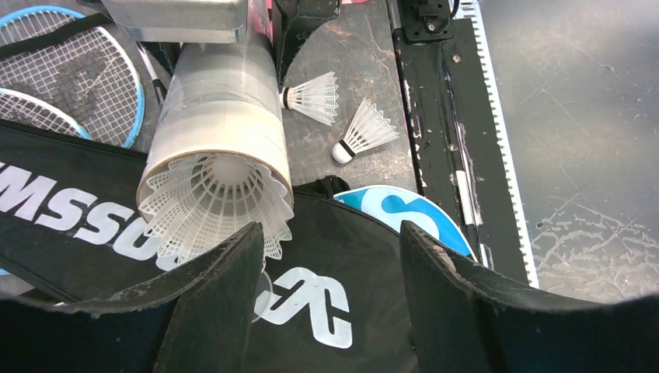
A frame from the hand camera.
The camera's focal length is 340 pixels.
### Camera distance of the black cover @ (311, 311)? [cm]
Approx. 36.2 centimeters.

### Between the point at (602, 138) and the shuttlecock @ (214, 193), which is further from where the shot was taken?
The point at (602, 138).

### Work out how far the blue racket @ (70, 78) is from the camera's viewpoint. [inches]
Approx. 16.5 inches.

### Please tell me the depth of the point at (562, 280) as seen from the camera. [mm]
Approx. 419 millimeters.

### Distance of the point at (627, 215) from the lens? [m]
Approx. 0.438 meters.

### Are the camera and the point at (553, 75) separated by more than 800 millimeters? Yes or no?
No.

